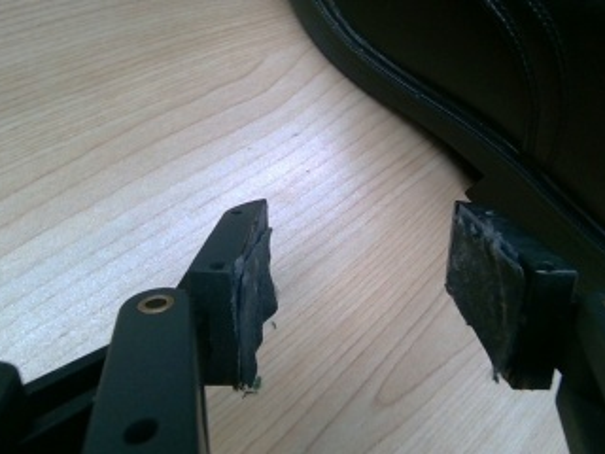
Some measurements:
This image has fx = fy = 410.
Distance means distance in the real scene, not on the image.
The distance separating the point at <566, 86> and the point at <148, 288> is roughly 14.4 cm.
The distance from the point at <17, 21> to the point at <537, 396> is 23.5 cm.
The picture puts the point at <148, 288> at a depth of 13.1 cm.
